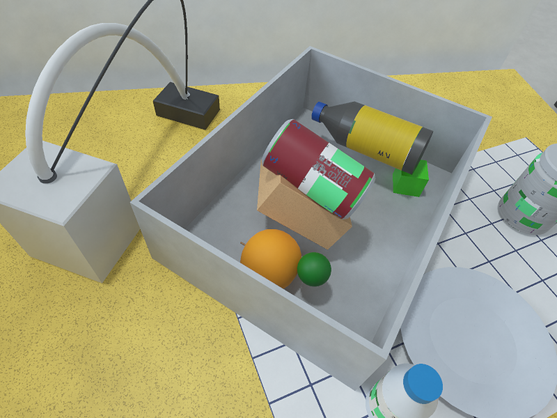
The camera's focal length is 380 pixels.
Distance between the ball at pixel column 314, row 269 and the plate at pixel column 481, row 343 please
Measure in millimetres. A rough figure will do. About 230 millimeters
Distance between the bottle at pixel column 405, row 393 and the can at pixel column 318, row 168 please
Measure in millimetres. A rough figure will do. About 233 millimeters
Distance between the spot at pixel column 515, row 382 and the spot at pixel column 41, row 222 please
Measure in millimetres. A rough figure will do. About 547 millimeters
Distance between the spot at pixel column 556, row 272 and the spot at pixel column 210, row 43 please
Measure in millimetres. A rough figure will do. About 687 millimeters
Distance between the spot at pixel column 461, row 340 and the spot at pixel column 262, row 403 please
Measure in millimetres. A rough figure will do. About 250 millimeters
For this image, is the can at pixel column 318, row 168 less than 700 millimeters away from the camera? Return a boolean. True
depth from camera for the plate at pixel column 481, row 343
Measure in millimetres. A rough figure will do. About 462 millimeters
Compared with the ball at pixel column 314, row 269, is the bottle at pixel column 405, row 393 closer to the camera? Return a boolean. True
